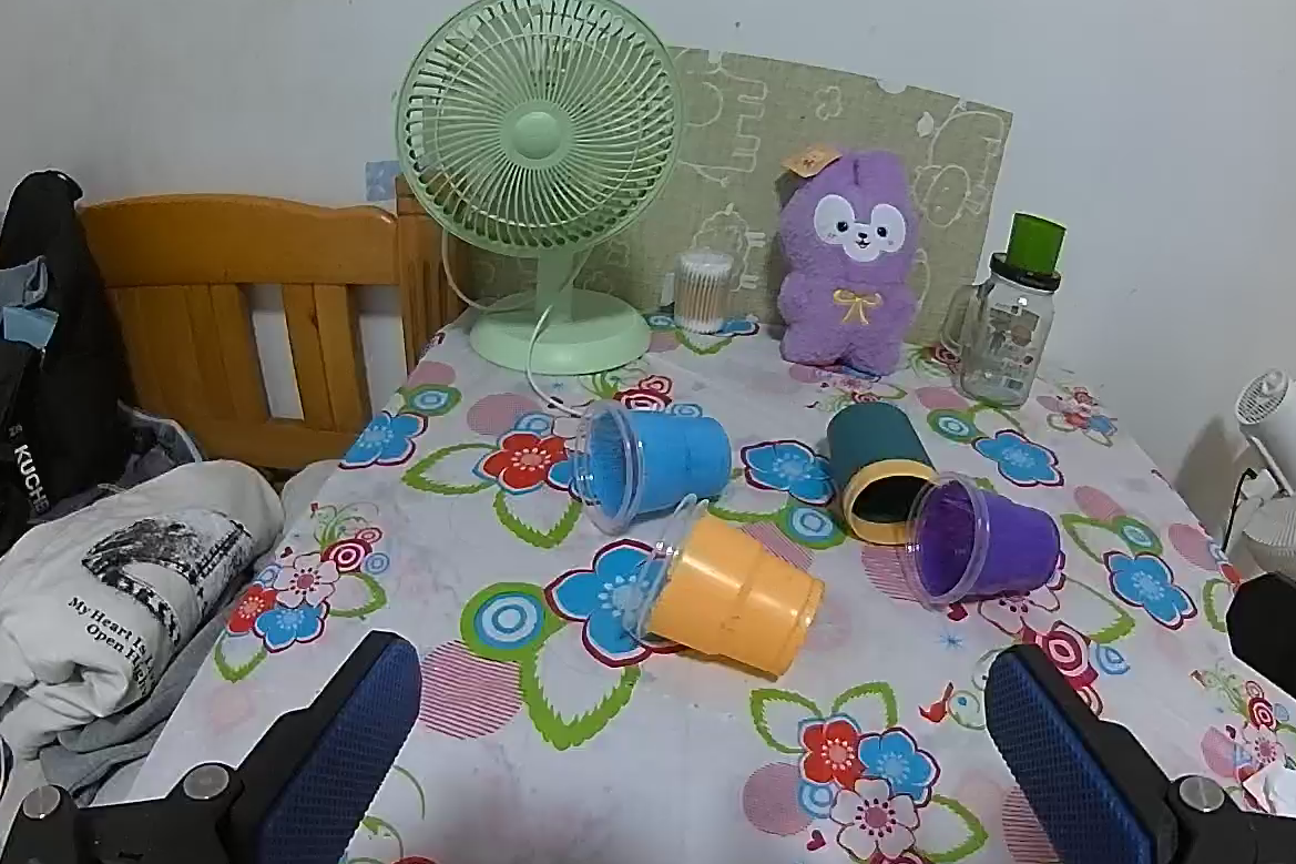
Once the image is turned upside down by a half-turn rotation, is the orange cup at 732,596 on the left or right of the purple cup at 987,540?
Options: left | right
right
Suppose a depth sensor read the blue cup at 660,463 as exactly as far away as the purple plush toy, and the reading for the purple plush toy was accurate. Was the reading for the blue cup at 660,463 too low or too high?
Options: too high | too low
too high
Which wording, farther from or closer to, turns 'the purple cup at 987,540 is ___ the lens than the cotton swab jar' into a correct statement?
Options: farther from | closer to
closer to
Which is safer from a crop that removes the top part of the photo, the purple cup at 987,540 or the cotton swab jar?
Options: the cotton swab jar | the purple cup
the purple cup
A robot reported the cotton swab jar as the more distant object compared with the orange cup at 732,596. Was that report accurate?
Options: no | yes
yes
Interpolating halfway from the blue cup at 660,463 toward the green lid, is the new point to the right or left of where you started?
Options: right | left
right
